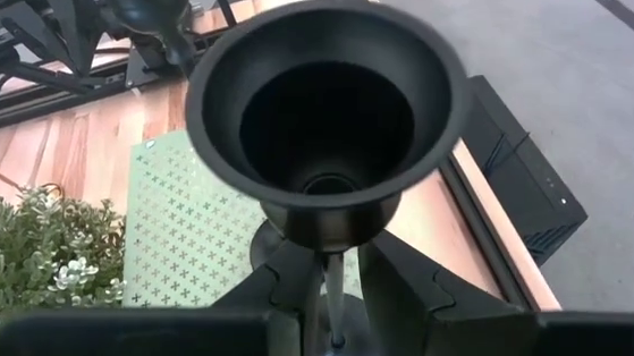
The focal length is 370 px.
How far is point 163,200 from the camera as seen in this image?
0.332m

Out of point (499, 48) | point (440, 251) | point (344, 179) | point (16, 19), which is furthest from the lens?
point (499, 48)

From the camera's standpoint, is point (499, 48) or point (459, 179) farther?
point (499, 48)

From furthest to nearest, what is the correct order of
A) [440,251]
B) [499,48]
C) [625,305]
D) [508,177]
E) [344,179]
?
[499,48], [625,305], [508,177], [440,251], [344,179]

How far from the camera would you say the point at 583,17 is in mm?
1750

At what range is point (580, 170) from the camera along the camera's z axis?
53.07 inches

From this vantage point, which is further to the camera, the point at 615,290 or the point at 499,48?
the point at 499,48

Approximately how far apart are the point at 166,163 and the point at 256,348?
351 millimetres

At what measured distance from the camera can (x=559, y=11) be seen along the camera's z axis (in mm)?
1795

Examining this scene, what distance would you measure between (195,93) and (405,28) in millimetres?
39

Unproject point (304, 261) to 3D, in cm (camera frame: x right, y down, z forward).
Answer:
(-0.3, 1.7, 7.7)

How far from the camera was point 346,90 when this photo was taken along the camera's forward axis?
0.081 m

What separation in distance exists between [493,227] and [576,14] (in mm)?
1920

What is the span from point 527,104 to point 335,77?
67.69 inches

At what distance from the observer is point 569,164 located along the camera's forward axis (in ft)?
4.478

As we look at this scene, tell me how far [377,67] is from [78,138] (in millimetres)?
676

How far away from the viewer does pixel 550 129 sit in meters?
1.457

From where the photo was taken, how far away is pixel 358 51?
0.073 m

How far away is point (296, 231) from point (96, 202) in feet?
1.824

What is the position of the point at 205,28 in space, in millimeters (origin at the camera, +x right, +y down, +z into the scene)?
(-217, -291, 704)

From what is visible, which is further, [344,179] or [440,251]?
[440,251]

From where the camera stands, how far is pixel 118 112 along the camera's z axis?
62.5 cm

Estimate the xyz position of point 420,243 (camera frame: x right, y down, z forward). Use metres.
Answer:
(0.114, 0.072, 0.412)
